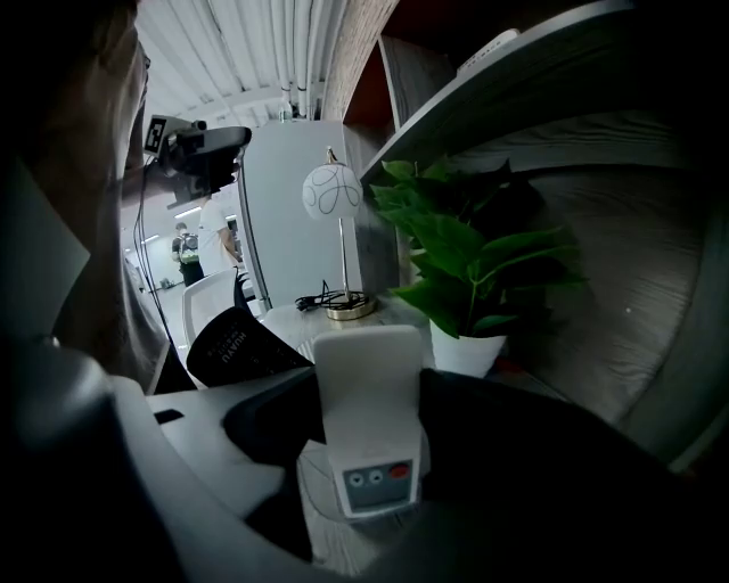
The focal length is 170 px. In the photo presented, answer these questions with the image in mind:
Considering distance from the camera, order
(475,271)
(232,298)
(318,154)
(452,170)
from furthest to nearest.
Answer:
(232,298)
(318,154)
(452,170)
(475,271)

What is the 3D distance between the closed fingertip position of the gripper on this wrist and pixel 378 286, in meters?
0.473

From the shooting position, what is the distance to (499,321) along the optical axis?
13.8 centimetres

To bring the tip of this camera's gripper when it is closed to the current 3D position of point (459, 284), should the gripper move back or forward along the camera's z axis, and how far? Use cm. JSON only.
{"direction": "forward", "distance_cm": 4.9}

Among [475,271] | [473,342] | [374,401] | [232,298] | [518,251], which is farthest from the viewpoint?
[232,298]

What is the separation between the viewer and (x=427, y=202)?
20.6 centimetres

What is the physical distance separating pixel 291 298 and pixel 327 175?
675 mm

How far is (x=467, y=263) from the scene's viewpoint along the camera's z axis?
13.6 cm

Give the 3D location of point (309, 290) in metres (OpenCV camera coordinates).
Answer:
(-0.311, 0.027, 0.841)

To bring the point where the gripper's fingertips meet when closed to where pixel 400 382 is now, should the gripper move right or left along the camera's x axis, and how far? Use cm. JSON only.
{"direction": "right", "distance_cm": 2.3}

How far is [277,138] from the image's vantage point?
58.9 cm

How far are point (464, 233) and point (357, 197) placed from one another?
26.5 cm

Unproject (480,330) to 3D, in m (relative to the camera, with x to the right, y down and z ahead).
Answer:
(0.116, 0.048, 0.160)

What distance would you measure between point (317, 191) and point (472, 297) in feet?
1.056

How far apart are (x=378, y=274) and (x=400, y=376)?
0.489 metres

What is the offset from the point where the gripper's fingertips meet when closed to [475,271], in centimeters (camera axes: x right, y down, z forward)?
(10.1, -6.6, 3.2)

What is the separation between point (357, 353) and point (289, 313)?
0.484m

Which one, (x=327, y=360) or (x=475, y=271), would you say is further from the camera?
(x=475, y=271)

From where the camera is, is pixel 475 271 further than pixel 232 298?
No

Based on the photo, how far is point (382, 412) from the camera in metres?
0.082

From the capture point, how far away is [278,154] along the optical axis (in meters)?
0.615

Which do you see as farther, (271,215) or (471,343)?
(271,215)

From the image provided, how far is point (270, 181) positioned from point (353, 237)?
1.703 ft

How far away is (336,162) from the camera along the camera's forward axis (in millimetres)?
330

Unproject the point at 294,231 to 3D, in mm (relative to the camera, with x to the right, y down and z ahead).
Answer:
(-356, -254, 744)

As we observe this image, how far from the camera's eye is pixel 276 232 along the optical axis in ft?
2.354

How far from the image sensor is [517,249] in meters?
0.111
